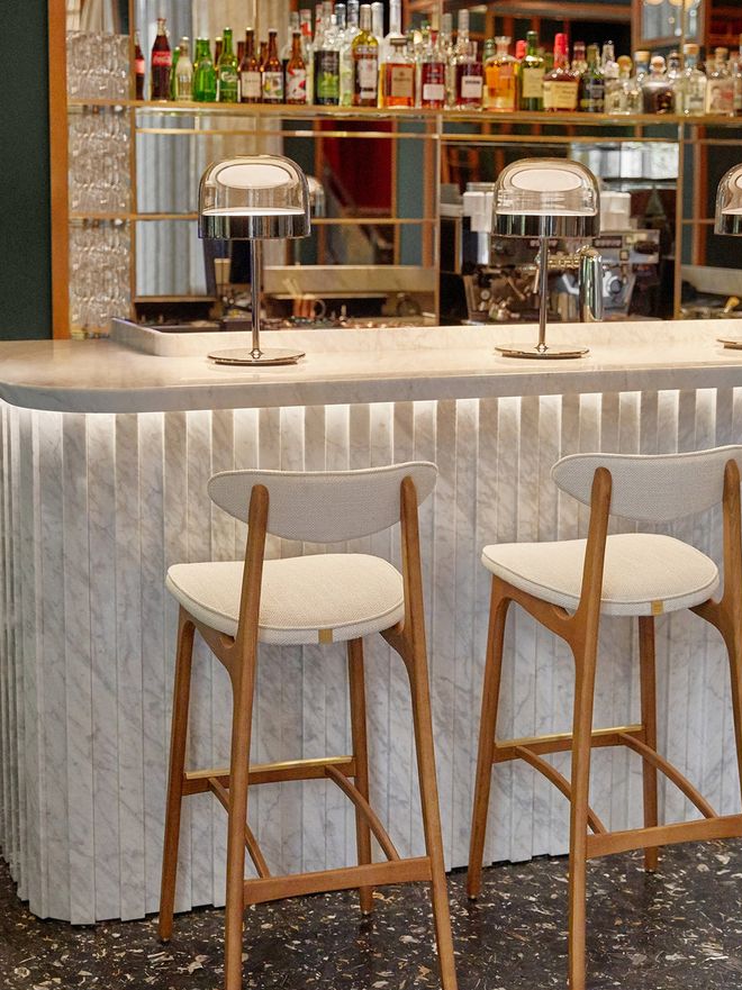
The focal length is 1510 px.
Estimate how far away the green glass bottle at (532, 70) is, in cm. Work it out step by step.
Endpoints: (533, 30), (532, 110)
Real size ~ 29.7 cm
Size in the image = sqrt((533 - 532)**2 + (110 - 30)**2) = 80 px
Depth = focal length * real size / size in the image = 1510 * 29.7 / 80 = 560.6 cm
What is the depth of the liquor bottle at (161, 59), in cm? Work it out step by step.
Endpoints: (161, 17), (161, 101)
Real size ~ 28.5 cm
Size in the image = 101 - 17 = 84 px
Depth = focal length * real size / size in the image = 1510 * 28.5 / 84 = 512.3 cm
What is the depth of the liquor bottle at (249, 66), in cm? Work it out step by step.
Endpoints: (249, 28), (251, 103)
Real size ~ 26.0 cm
Size in the image = sqrt((251 - 249)**2 + (103 - 28)**2) = 75 px
Depth = focal length * real size / size in the image = 1510 * 26.0 / 75 = 523.5 cm
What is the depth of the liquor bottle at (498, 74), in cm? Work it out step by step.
Endpoints: (502, 36), (500, 112)
Real size ~ 28.2 cm
Size in the image = sqrt((502 - 500)**2 + (112 - 36)**2) = 76 px
Depth = focal length * real size / size in the image = 1510 * 28.2 / 76 = 560.3 cm
